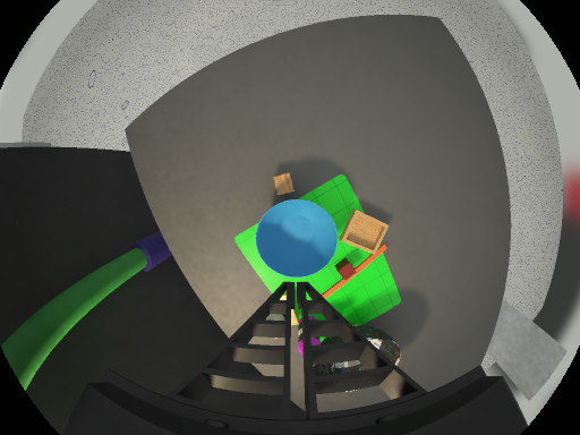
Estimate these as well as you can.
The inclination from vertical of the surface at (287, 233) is 89 deg.
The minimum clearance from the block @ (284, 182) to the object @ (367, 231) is 13 centimeters.
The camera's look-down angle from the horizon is 79 deg.
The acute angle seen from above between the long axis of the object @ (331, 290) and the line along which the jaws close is 43 deg.
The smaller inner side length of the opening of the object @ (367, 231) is 6 centimeters.
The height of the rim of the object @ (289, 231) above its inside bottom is 7 centimeters.
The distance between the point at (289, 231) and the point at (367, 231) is 17 centimeters.
